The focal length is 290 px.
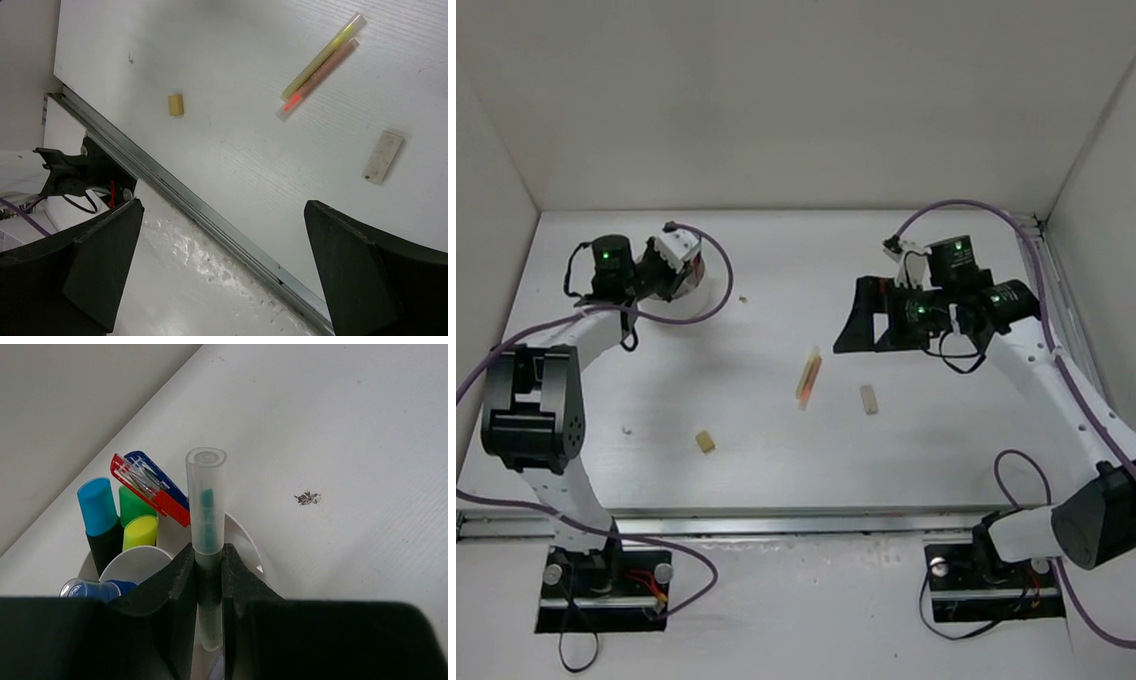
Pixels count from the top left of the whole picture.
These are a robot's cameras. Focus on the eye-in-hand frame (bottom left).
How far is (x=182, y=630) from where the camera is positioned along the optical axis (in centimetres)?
8.7

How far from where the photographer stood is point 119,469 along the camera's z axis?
18.4 cm

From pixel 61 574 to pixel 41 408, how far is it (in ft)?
0.633

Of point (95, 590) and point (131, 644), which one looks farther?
point (95, 590)

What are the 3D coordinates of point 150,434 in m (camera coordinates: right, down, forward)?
(-0.095, -0.100, 0.374)

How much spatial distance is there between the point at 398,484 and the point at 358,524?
5.0cm

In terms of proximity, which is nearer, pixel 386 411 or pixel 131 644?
pixel 131 644

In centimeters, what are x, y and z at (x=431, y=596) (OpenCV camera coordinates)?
(15.8, 6.4, 21.9)

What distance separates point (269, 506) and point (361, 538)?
0.088 m

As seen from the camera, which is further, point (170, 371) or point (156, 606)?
point (170, 371)

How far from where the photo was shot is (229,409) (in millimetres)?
346

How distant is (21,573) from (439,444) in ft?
1.592

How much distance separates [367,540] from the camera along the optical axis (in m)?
0.248

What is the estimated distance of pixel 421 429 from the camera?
26.5cm

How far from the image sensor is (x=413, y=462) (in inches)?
10.13

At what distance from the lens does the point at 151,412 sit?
15.23 inches

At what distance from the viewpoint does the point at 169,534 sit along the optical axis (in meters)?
0.204

